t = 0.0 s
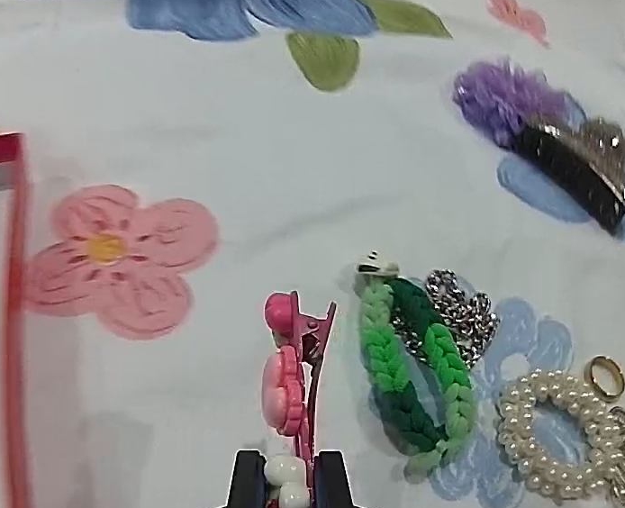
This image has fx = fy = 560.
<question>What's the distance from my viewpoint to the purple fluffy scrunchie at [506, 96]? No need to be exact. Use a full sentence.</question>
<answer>From where the picture was taken, the purple fluffy scrunchie at [506, 96] is about 34 cm away.</answer>
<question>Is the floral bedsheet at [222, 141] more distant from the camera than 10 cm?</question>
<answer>yes</answer>
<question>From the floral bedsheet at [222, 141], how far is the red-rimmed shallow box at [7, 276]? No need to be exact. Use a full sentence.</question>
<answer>Measured point to point, the floral bedsheet at [222, 141] and the red-rimmed shallow box at [7, 276] are 13 cm apart.</answer>
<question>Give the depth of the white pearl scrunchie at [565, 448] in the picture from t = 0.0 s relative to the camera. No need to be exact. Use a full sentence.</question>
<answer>The white pearl scrunchie at [565, 448] in the picture from t = 0.0 s sits 21 cm from the camera.</answer>
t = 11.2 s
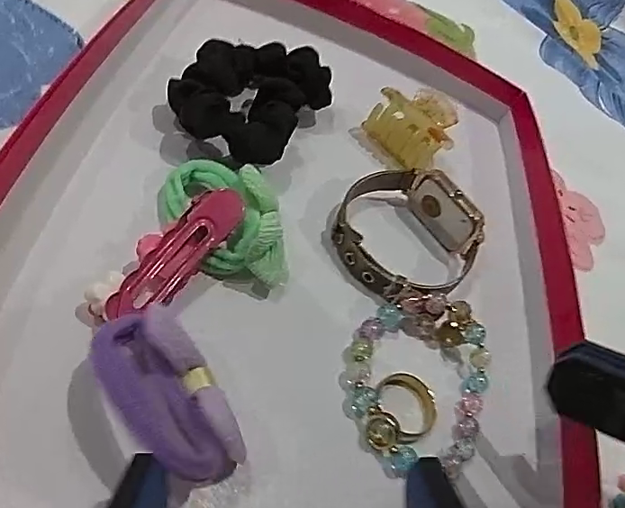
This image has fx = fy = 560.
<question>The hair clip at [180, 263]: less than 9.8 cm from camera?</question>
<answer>no</answer>
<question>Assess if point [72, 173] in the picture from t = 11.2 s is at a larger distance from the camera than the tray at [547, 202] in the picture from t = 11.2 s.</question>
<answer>no</answer>
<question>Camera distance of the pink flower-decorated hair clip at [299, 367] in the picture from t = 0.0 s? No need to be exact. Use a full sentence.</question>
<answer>Seen from the camera, the pink flower-decorated hair clip at [299, 367] in the picture from t = 0.0 s lies at a depth of 13 cm.</answer>
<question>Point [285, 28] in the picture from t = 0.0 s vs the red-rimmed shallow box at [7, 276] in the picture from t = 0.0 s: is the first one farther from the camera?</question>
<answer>yes</answer>
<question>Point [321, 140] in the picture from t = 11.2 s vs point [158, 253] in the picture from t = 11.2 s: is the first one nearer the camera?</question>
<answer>no</answer>
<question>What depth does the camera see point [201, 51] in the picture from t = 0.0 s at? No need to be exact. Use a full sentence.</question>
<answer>The camera is separated from point [201, 51] in the picture from t = 0.0 s by 31 cm.</answer>
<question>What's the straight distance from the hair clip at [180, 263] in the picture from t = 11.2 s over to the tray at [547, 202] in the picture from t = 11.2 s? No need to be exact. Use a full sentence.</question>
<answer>From the hair clip at [180, 263] in the picture from t = 11.2 s to the tray at [547, 202] in the picture from t = 11.2 s it is 18 cm.</answer>
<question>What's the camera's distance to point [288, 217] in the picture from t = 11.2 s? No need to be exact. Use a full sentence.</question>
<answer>From where the picture was taken, point [288, 217] in the picture from t = 11.2 s is about 21 cm away.</answer>
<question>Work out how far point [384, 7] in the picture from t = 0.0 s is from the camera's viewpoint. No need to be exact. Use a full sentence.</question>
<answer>The camera is separated from point [384, 7] in the picture from t = 0.0 s by 42 cm.</answer>
